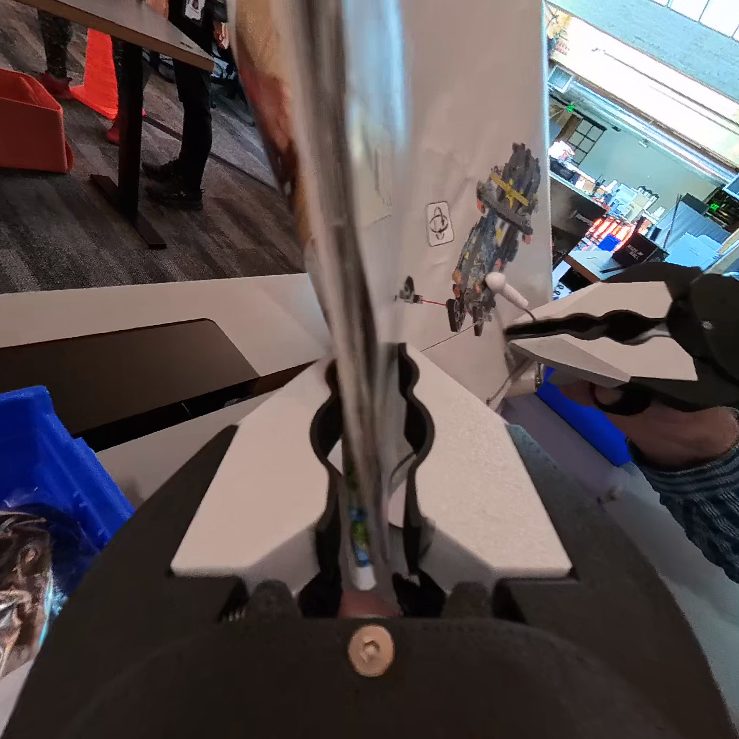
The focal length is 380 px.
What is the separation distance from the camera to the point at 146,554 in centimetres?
6.3

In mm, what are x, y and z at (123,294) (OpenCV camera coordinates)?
(-248, -74, 387)

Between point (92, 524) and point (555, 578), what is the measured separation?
8.04 inches

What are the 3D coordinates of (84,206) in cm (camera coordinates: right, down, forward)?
(-124.8, -70.4, 170.3)

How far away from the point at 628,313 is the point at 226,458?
0.229 metres

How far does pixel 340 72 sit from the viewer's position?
9.1 cm

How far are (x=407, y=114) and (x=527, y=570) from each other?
6.21 inches

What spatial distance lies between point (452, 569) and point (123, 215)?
218.3 cm

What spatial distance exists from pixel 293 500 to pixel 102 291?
0.405 meters

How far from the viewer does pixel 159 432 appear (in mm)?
298

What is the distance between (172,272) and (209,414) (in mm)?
1565

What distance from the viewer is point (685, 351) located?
0.210 meters

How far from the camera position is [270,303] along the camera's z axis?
1.598 feet

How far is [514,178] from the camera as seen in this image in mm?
205

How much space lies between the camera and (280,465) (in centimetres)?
8.2

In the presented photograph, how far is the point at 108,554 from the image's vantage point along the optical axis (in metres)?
0.063

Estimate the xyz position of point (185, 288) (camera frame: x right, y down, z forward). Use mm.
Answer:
(-209, -89, 434)

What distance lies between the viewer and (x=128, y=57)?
143.7 centimetres
